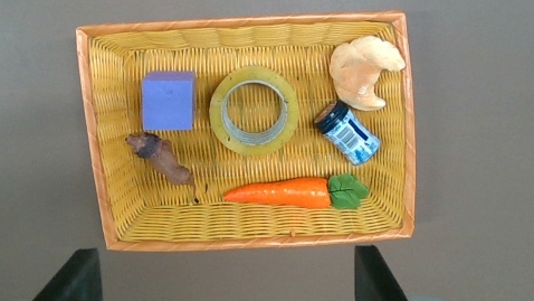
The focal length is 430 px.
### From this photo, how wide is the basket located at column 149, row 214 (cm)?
Roughly 39.2 cm.

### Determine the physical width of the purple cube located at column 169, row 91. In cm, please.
Roughly 6.1 cm.

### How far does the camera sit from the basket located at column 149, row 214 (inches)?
Roughly 22.9 in.

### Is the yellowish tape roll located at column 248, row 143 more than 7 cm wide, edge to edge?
Yes.

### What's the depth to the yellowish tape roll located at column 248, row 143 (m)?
Roughly 0.548 m.

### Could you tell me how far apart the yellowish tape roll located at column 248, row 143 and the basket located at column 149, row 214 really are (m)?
Roughly 0.171 m.

